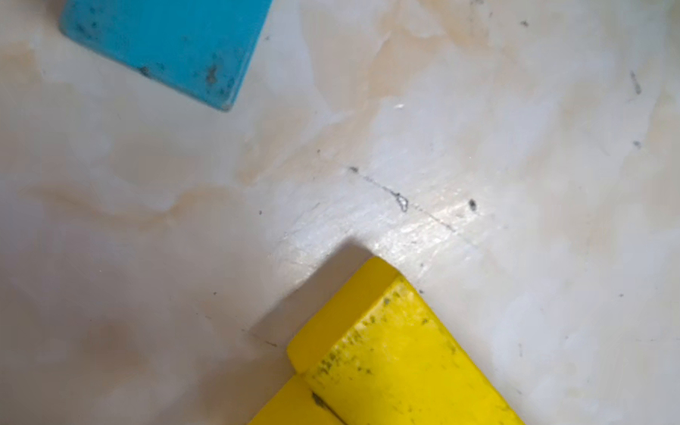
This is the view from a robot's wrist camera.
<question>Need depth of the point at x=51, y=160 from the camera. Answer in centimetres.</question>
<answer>~9.2 centimetres.</answer>
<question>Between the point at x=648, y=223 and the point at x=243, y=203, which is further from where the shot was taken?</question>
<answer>The point at x=648, y=223.</answer>
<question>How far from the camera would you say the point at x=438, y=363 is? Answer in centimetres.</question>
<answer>~11.5 centimetres.</answer>
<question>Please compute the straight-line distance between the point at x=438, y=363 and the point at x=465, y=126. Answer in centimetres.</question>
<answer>~5.1 centimetres.</answer>
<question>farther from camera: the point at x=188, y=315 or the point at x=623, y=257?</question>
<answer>The point at x=623, y=257.</answer>
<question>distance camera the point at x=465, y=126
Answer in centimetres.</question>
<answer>~12.3 centimetres.</answer>
